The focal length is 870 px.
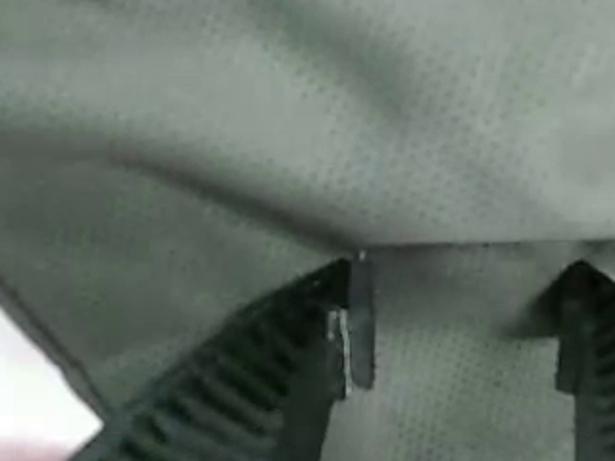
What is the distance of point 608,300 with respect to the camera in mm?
114

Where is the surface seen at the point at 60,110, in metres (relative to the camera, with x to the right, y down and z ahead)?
(-0.032, -0.016, 0.117)

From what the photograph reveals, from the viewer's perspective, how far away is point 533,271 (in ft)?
0.427

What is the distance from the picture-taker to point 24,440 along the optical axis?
143 millimetres

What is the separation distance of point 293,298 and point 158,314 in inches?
0.93

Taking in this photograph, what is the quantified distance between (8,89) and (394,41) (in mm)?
51

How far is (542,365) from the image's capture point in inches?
5.27

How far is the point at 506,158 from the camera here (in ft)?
0.374

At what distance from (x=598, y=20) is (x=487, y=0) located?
0.016 meters

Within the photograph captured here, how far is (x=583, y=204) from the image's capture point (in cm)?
11.8

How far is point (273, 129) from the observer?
0.117m

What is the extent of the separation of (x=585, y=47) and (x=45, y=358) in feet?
0.296

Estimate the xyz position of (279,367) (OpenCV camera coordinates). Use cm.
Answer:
(-0.3, 1.6, 10.7)

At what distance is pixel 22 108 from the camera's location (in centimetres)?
11.8

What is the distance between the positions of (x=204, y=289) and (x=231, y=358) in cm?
2.4

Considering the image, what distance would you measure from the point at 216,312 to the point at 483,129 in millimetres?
48

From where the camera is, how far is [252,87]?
0.117m

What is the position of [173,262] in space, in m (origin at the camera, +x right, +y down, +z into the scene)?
(-0.019, 0.004, 0.129)
